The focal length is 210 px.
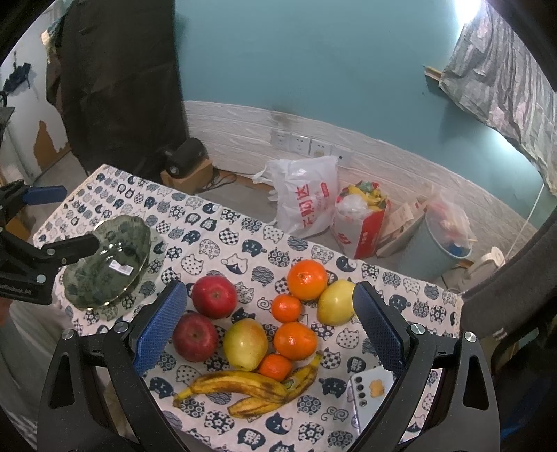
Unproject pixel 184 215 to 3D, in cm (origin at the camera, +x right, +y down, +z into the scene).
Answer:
(-18.9, -2.3, 45.5)

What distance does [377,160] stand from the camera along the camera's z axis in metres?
0.70

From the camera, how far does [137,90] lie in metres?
0.63

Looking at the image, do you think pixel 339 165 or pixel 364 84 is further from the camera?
pixel 339 165

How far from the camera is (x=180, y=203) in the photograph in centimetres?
47.0

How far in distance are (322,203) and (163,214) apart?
565 millimetres

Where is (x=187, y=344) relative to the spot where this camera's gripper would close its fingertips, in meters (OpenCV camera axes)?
(-0.110, 0.123, 0.112)

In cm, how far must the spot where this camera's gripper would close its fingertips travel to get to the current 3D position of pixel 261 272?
25.7

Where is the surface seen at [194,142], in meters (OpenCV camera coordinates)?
(-0.382, -0.423, 0.999)

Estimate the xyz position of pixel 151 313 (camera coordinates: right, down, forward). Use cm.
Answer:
(-5.2, 3.9, 7.9)

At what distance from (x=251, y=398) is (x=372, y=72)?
848mm

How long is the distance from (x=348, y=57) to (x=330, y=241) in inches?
27.99

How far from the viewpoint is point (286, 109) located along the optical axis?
28.95 inches

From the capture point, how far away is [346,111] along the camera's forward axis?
637mm

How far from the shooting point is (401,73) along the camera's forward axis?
0.45 m

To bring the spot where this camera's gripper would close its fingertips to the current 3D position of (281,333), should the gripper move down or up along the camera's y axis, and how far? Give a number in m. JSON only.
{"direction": "down", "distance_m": 0.118}

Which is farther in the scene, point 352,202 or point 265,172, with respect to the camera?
point 265,172

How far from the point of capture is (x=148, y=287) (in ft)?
1.08

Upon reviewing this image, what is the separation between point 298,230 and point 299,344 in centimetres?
58.8

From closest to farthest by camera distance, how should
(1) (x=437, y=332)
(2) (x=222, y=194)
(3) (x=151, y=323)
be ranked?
(3) (x=151, y=323) < (1) (x=437, y=332) < (2) (x=222, y=194)

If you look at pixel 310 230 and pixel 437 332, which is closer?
pixel 437 332

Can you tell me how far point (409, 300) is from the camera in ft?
1.05

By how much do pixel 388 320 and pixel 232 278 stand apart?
0.32 m

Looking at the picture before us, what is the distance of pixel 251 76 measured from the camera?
689 mm

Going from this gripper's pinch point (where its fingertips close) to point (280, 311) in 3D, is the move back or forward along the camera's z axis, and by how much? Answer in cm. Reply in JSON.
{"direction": "forward", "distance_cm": 17.8}

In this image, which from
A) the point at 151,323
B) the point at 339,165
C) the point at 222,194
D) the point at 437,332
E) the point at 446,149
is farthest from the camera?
the point at 222,194

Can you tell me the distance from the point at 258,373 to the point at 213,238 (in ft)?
0.85
